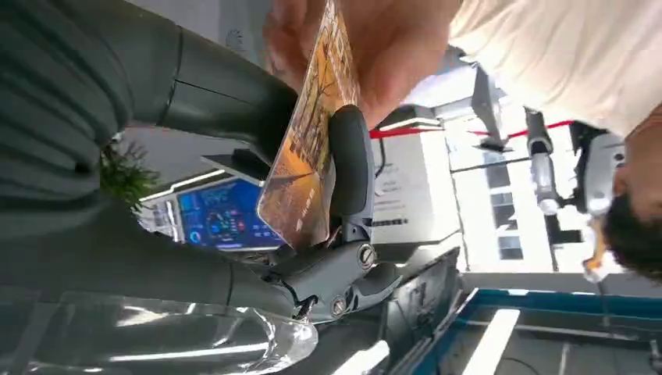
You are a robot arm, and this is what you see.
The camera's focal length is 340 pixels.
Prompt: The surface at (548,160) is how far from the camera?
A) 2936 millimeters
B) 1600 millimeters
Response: B

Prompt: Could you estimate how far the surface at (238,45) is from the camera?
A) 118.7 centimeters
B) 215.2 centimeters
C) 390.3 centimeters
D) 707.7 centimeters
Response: A

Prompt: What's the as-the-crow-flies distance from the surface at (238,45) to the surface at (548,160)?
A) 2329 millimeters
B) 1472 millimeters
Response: B

